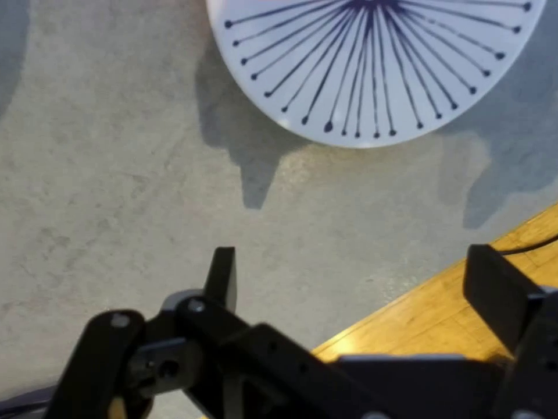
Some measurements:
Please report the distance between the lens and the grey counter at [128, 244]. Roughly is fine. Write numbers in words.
twenty centimetres
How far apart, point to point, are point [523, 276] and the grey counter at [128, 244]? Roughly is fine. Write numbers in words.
sixteen centimetres
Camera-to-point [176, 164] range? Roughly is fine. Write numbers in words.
eighteen centimetres
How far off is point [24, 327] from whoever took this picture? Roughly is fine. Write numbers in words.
twenty-four centimetres
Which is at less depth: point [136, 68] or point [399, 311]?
point [136, 68]
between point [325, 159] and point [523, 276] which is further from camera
point [325, 159]
